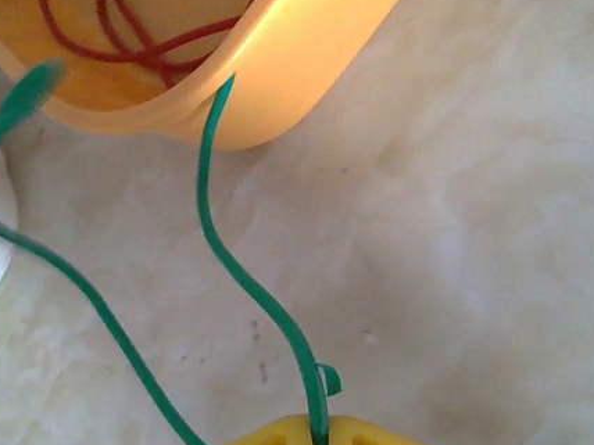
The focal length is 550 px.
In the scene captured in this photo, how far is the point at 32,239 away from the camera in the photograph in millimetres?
245

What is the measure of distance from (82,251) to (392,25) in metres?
0.15

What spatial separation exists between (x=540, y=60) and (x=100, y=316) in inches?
7.22

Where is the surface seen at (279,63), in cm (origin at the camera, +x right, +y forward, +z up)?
(-0.4, 14.2, 4.1)

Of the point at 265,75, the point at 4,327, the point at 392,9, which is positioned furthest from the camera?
the point at 4,327

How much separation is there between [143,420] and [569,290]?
6.10 inches

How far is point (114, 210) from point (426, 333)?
0.444 feet

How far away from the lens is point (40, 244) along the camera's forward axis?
0.794ft

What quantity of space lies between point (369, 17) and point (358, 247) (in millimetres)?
71

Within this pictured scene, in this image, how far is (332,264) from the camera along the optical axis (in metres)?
0.18

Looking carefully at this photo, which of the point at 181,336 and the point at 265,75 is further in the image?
the point at 181,336

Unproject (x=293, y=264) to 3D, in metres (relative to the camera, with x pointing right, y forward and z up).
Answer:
(-0.001, 0.186, -0.014)

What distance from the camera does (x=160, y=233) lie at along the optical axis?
213mm

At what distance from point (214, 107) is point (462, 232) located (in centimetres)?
8.1

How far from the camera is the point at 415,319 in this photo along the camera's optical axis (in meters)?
0.17

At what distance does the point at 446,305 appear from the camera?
0.529 ft

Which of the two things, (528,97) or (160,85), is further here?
(160,85)

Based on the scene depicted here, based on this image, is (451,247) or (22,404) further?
(22,404)

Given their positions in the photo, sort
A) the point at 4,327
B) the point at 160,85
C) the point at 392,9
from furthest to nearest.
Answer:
the point at 4,327, the point at 160,85, the point at 392,9

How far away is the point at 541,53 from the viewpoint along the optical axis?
15.9cm

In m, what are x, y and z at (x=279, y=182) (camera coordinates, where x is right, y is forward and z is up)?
(-0.006, 0.193, 0.014)

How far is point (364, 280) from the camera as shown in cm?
17.4

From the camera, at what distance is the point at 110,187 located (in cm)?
22.8
